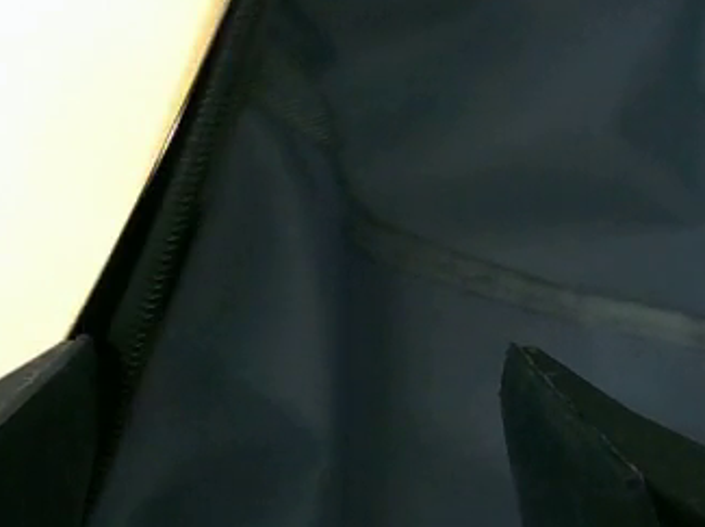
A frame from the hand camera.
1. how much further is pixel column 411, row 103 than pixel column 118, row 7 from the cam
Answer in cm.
3.6 cm.
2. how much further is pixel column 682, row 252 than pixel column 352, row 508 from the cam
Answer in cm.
4.1 cm.
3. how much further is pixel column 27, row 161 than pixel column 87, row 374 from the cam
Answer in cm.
7.6 cm.
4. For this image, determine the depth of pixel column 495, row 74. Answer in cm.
25.9 cm.
